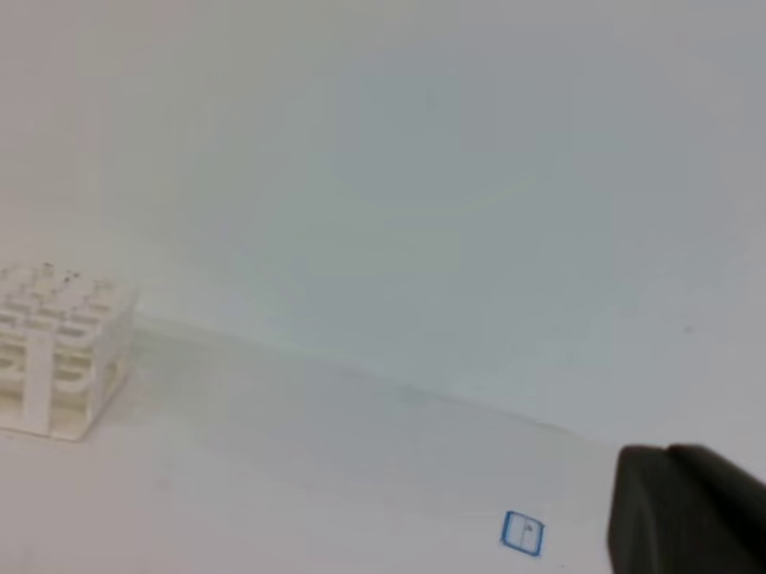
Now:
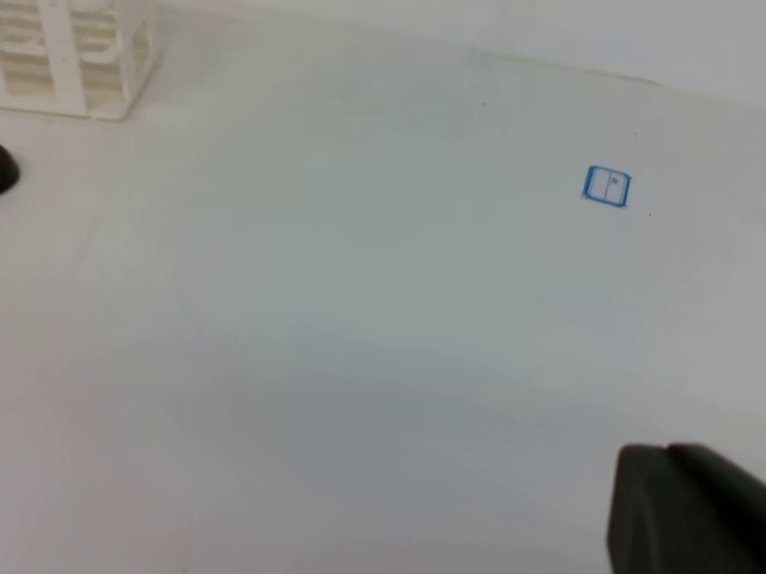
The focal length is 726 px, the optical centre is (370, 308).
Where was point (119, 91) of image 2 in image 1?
[82, 412]
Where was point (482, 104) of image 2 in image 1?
[413, 442]
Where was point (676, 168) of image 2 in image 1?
[585, 518]
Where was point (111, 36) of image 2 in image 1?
[87, 366]
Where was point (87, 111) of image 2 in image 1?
[49, 431]
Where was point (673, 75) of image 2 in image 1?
[579, 428]
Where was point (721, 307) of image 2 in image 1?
out of view
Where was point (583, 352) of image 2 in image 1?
out of view
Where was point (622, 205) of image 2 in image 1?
[537, 554]
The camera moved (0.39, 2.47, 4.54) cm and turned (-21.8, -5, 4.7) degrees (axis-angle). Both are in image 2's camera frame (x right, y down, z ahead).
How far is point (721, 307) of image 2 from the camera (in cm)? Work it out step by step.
Match in image 1: out of view, so can't triangulate
Depth by eye: about 39.1 cm
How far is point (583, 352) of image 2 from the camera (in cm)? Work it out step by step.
Match in image 1: out of view, so can't triangulate
Depth by eye: about 35.3 cm
